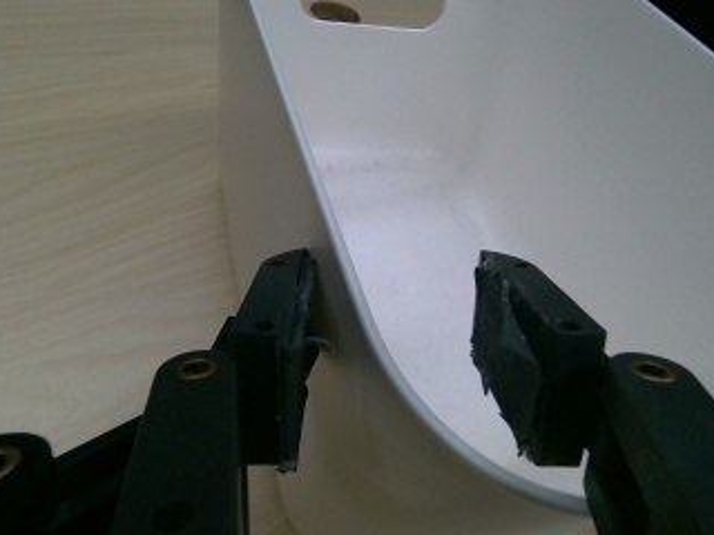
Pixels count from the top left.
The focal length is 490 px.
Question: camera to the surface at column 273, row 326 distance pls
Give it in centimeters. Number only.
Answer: 7.7

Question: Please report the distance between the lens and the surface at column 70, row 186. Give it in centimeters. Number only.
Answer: 27.1

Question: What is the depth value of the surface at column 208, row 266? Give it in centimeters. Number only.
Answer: 25.7

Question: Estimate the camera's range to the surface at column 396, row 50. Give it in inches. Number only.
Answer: 12.2

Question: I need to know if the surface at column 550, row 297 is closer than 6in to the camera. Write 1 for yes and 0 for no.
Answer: 1

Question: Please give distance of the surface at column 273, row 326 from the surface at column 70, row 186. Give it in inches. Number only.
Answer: 9.8

